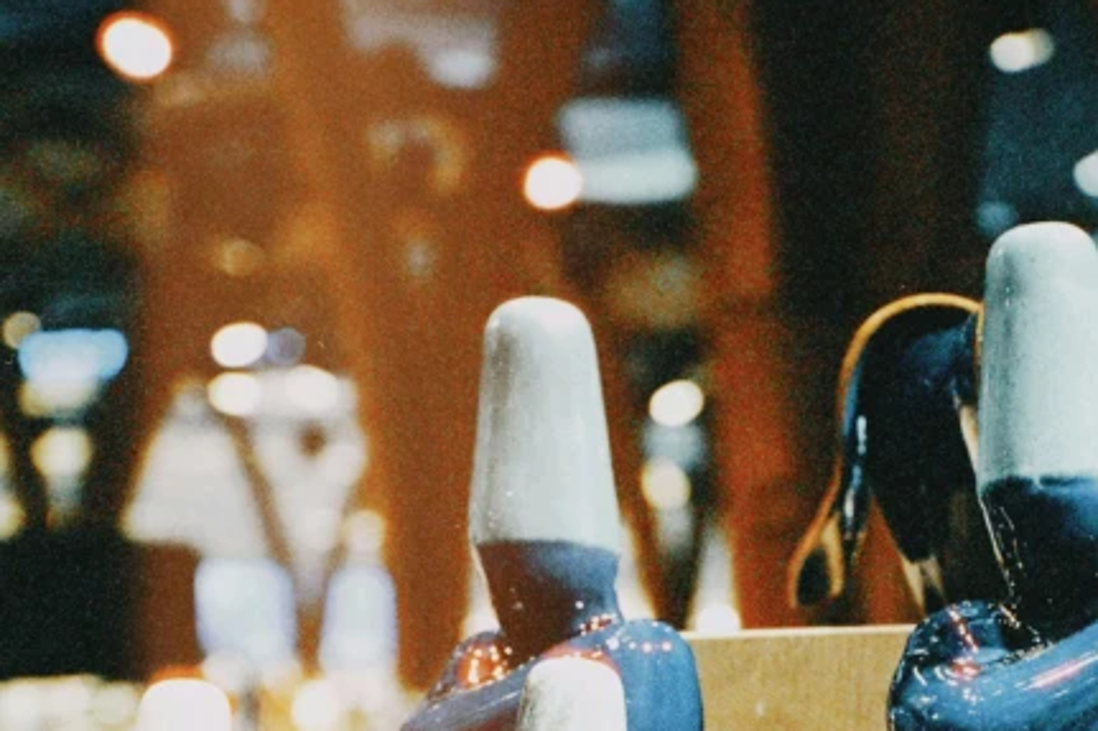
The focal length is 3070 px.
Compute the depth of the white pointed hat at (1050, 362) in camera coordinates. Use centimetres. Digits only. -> 61.8
